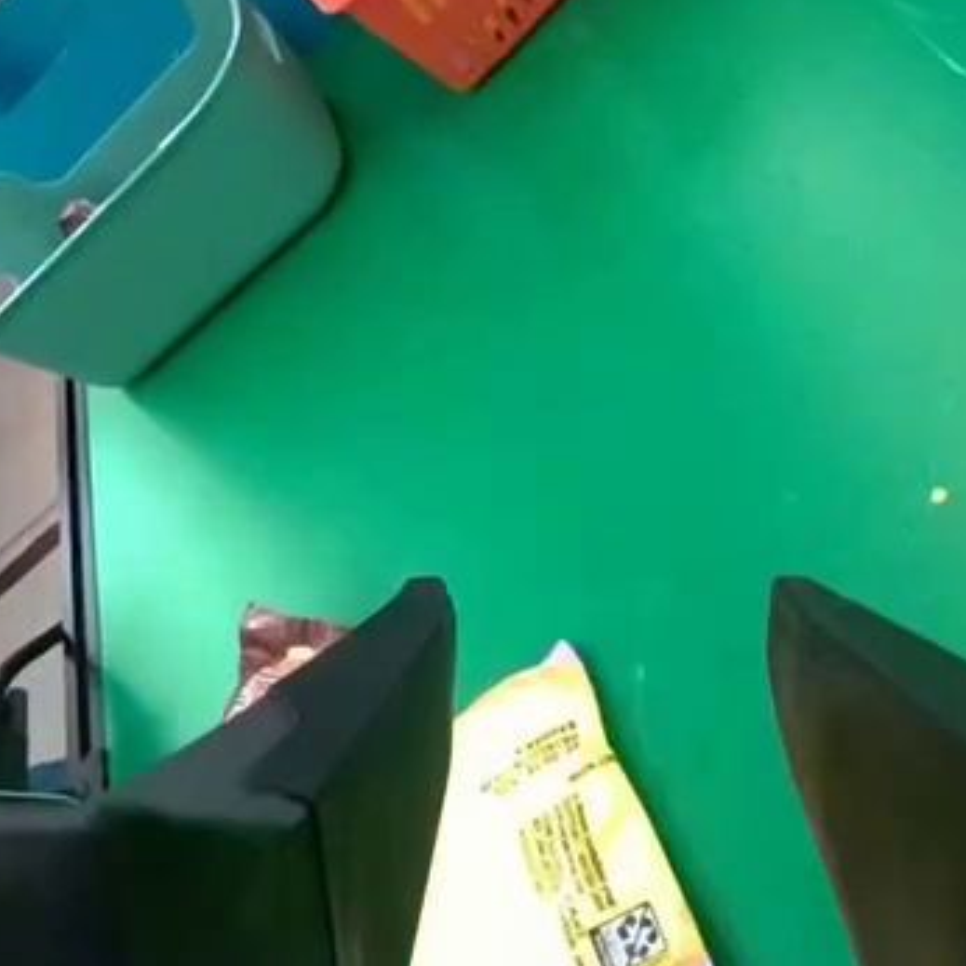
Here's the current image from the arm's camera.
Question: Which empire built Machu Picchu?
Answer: the Inca Empire

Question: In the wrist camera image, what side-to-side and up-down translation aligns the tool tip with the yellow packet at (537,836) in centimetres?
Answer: Left: 1 centimeter, then down: 8 centimeters

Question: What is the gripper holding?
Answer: nothing

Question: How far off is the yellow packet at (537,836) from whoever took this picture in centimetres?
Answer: About 18 centimeters

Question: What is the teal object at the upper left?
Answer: bin

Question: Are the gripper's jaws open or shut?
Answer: open

